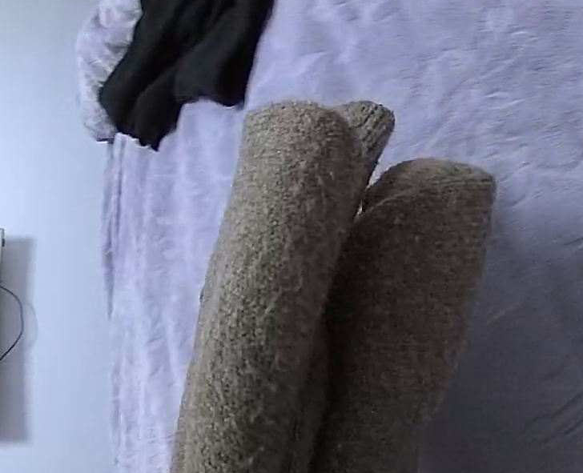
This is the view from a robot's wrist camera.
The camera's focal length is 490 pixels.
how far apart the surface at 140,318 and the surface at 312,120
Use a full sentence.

The 3D distance between the surface at 140,318 and the surface at 312,120 comes to 64 centimetres.

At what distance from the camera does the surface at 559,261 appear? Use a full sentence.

The range from the camera to the surface at 559,261 is 15 centimetres.

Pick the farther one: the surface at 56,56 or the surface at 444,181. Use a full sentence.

Depth comparison of the surface at 56,56 and the surface at 444,181: the farther is the surface at 56,56.

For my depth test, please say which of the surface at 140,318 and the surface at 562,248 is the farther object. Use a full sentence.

In terms of distance to the camera, between the surface at 140,318 and the surface at 562,248 the larger belongs to the surface at 140,318.

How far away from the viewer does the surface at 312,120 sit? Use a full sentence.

Along the camera's viewing axis, the surface at 312,120 is 9 centimetres out.

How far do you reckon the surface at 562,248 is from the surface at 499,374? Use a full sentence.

The segment joining the surface at 562,248 and the surface at 499,374 has a length of 5 centimetres.

